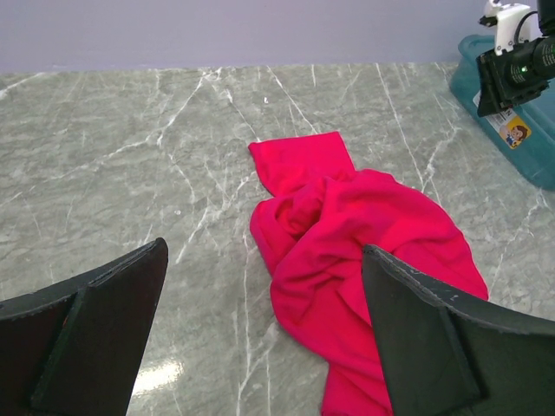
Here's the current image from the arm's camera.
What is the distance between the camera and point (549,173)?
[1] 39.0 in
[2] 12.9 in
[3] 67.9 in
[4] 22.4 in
4
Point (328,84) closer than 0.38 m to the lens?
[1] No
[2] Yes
1
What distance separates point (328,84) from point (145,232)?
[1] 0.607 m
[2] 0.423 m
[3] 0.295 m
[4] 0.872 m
2
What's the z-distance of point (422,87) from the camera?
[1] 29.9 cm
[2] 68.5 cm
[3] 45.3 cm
2
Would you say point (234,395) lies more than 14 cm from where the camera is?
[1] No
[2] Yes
2
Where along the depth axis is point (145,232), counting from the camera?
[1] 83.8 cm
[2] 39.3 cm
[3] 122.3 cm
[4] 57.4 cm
2
